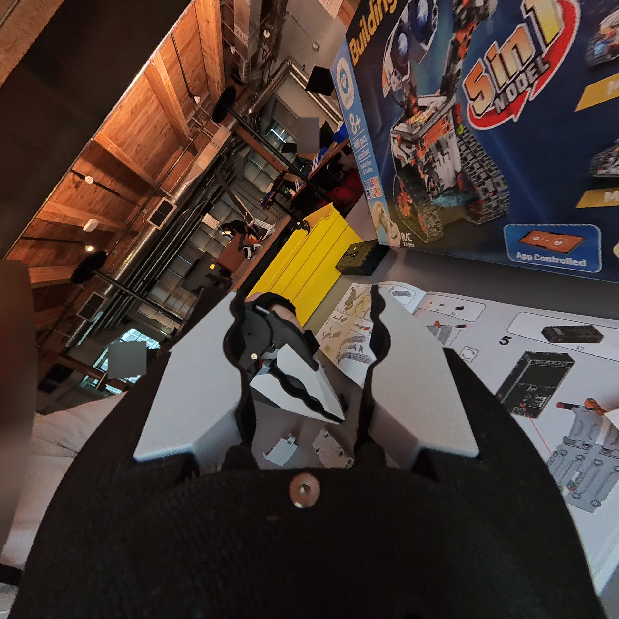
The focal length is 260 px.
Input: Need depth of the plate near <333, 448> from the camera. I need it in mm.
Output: 249 mm
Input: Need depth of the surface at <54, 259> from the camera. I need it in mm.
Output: 4773 mm
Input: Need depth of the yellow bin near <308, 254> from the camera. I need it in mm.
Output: 486 mm
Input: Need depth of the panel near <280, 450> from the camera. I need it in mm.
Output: 301 mm
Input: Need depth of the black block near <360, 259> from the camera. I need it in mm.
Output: 428 mm
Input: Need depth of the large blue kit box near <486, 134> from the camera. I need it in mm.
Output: 159 mm
